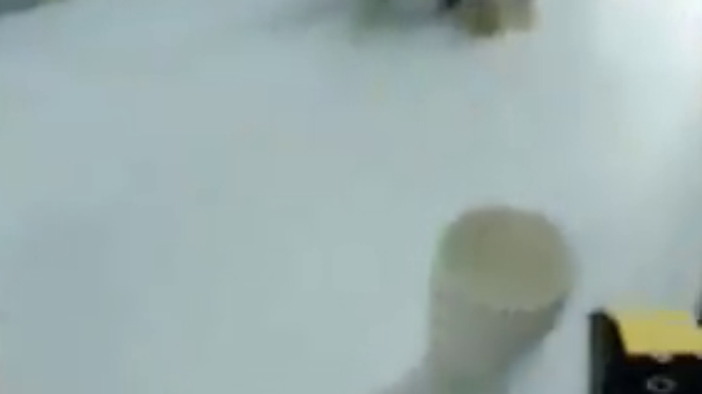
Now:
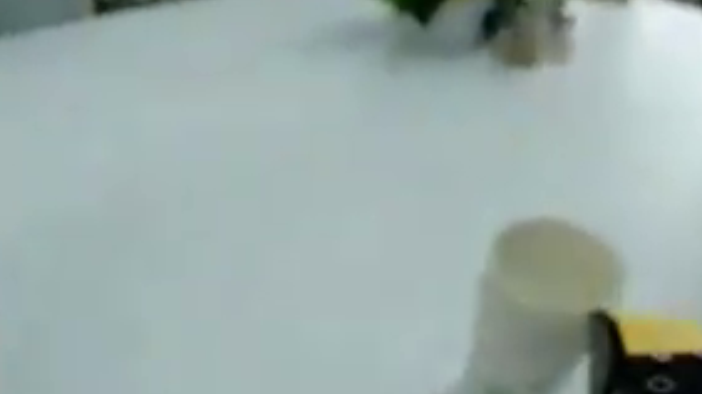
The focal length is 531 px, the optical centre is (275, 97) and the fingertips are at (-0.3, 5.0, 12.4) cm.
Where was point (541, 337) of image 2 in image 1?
[493, 330]
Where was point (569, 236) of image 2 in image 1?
[523, 226]
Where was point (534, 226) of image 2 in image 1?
[487, 218]
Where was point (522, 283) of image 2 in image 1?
[474, 279]
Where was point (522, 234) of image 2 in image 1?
[473, 227]
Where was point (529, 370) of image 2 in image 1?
[486, 358]
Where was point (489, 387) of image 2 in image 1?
[448, 376]
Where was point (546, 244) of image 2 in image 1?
[499, 237]
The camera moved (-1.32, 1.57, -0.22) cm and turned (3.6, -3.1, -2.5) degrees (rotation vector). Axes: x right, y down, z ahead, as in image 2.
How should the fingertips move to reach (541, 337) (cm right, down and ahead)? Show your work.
Match in image 1: (493, 330)
Lens distortion: too large to triangulate
Depth by eye ≈ 19.9 cm
Right of the camera ≈ 11.9 cm
Down from the camera ≈ 10.8 cm
From the fingertips = (right, down, depth) − fingertips = (11.9, 10.8, 19.9) − (-0.3, 5.0, 12.4) = (12.2, 5.8, 7.5) cm
Between the fingers? no
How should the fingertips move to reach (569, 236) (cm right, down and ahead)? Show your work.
Match in image 1: (523, 226)
Lens distortion: too large to triangulate
Depth by eye ≈ 24.1 cm
Right of the camera ≈ 15.4 cm
Down from the camera ≈ 7.3 cm
From the fingertips = (right, down, depth) − fingertips = (15.4, 7.3, 24.1) − (-0.3, 5.0, 12.4) = (15.7, 2.3, 11.7) cm
Between the fingers? no
